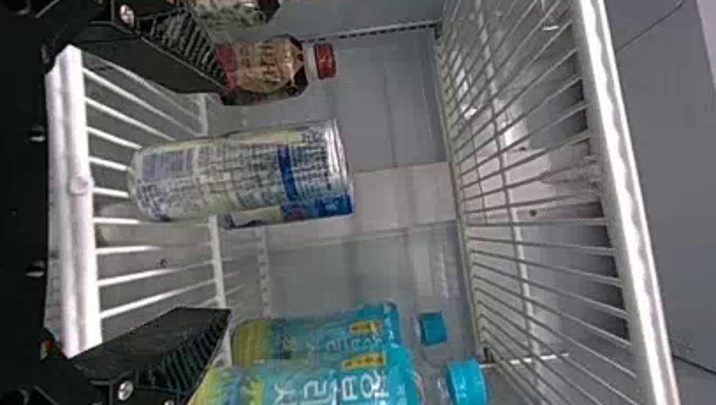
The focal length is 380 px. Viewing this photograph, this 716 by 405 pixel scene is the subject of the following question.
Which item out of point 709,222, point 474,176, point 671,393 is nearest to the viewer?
point 671,393

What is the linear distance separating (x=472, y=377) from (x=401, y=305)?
0.30 metres

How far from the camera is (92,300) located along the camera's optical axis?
0.19m

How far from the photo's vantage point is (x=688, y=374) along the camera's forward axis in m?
0.39

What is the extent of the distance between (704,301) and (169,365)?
48.8cm

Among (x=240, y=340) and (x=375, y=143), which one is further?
(x=375, y=143)

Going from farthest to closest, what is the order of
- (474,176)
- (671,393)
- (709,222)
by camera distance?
(474,176) → (709,222) → (671,393)

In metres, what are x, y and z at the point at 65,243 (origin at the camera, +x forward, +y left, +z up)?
(0.192, 0.144, -0.020)

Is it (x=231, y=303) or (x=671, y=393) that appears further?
(x=231, y=303)

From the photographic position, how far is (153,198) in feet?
0.78

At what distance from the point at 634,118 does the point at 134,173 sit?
0.51 m

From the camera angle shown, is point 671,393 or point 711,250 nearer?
point 671,393

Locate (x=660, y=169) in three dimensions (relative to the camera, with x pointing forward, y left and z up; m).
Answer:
(0.406, -0.332, 0.036)

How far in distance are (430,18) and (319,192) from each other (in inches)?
14.75

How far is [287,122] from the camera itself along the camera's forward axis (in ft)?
1.82

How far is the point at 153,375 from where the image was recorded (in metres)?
0.12

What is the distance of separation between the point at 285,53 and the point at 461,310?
0.40 m

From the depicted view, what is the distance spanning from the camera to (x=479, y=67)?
0.42m

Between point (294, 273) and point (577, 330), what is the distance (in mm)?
399

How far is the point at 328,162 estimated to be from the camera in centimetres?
23.8

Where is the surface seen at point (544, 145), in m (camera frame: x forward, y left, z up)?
(0.536, -0.267, 0.082)

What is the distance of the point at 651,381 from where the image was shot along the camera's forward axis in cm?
18.2

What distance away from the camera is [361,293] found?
21.52 inches
